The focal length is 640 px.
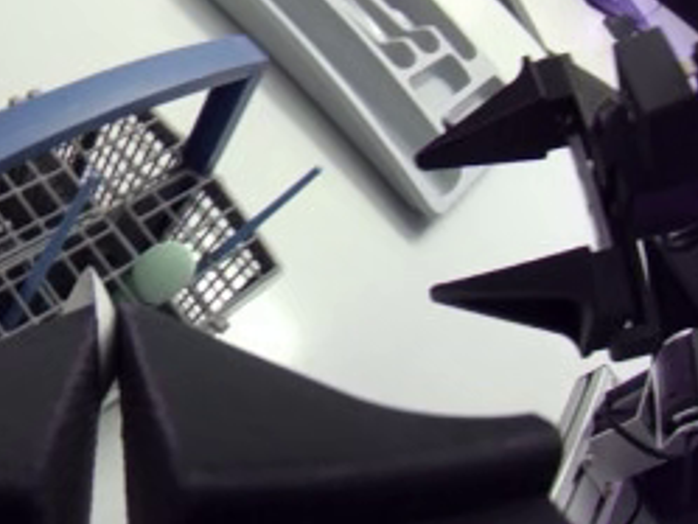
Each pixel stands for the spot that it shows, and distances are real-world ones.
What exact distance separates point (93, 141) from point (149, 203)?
0.142 feet

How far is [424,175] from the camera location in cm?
62.1

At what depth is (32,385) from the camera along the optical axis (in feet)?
0.196

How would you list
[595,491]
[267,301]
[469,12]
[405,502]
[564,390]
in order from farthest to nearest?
1. [469,12]
2. [564,390]
3. [595,491]
4. [267,301]
5. [405,502]

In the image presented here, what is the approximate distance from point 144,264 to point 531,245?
502 mm

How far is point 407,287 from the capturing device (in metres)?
0.541

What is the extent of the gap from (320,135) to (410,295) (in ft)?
0.541

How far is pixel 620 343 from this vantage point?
254 millimetres

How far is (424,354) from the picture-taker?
20.31 inches

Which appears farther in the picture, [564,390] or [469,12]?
[469,12]

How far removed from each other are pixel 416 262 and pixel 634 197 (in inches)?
11.97

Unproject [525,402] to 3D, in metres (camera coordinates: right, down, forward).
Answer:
(0.168, 0.128, 0.561)

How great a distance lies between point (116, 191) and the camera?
0.942 ft

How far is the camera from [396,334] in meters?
0.509

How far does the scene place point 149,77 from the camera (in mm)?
202

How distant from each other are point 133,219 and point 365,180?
1.039ft

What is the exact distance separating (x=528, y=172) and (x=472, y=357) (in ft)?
0.955

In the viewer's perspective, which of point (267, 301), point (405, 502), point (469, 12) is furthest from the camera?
point (469, 12)

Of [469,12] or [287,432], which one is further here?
[469,12]

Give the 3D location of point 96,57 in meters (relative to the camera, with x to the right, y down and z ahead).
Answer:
(-0.204, -0.169, 0.474)

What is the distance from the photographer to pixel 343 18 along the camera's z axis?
0.601m

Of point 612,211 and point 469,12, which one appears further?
point 469,12

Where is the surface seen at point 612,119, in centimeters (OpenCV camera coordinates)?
(12.8, -5.8, 27.7)
